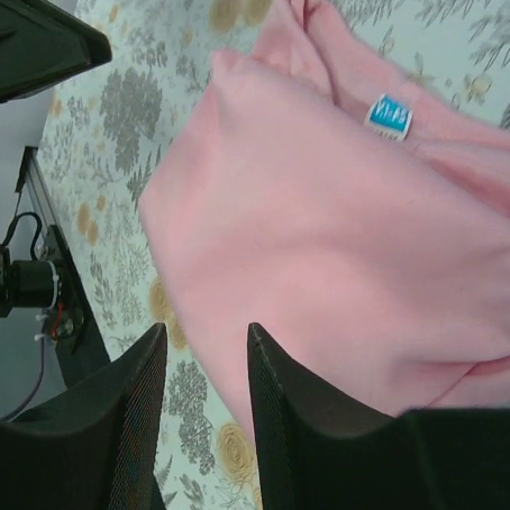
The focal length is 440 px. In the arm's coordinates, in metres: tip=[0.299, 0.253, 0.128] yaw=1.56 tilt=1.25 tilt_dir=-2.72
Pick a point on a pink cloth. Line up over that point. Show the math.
Pink cloth: pixel (403, 264)
Spot straight below the gripper: (369, 335)
Gap right in the image ≈ 0.021 m
Gap up in the image ≈ 0.030 m
Image right, in the arm's axes = (cos(yaw), sin(yaw)) = (cos(1.56), sin(1.56)) = (0.011, 1.000)
Image up, in the arm's axes = (-sin(yaw), cos(yaw)) = (-1.000, 0.011)
Move = gap right * image right + gap up * image up = 0.021 * (0.011, 1.000) + 0.030 * (-1.000, 0.011) = (-0.030, 0.021) m
Target = tip + move = (0.299, 0.253) + (-0.030, 0.021) = (0.269, 0.274) m
Length of the move = sqrt((-0.030)^2 + 0.021^2) = 0.037 m
Already lined up (within 0.02 m)? 0.037 >= 0.02, so no
